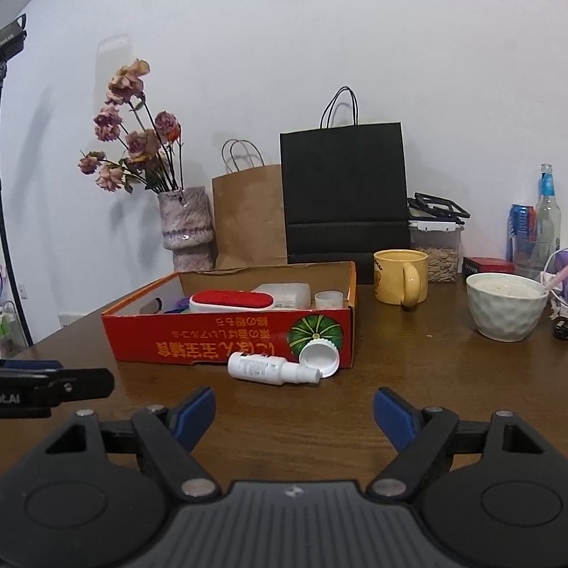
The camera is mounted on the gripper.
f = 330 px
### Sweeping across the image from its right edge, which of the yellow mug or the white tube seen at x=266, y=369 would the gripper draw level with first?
the yellow mug

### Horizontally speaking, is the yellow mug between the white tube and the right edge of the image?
yes

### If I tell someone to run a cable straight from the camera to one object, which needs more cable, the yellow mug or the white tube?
the yellow mug

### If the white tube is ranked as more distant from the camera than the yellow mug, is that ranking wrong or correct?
wrong

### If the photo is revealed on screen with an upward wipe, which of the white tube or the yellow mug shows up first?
the white tube

